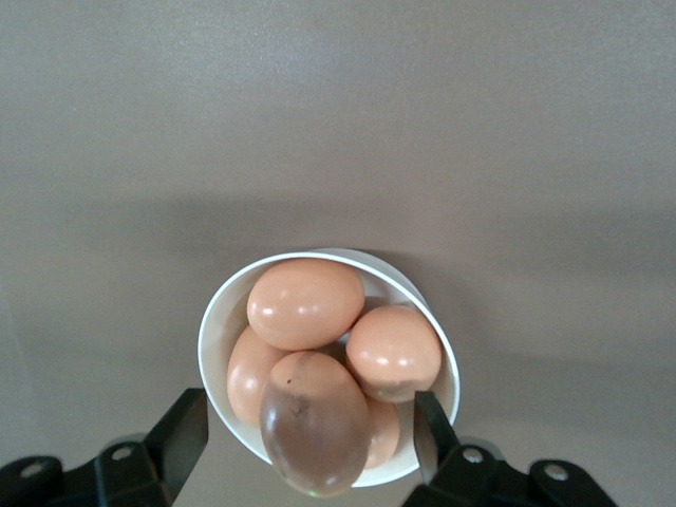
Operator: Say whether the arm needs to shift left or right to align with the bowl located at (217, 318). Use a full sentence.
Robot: For alignment with the bowl located at (217, 318), the direction of travel is left.
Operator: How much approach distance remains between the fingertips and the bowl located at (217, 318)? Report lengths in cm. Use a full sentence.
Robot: The gripper's remaining advance to be level with the bowl located at (217, 318) is 3.4 cm.
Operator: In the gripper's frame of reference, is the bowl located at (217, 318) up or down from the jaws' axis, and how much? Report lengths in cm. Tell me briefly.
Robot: Shift 2.6 cm up.
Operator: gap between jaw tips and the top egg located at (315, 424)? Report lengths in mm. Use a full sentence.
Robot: Measured from the fingertips, the top egg located at (315, 424) is 15 mm away.
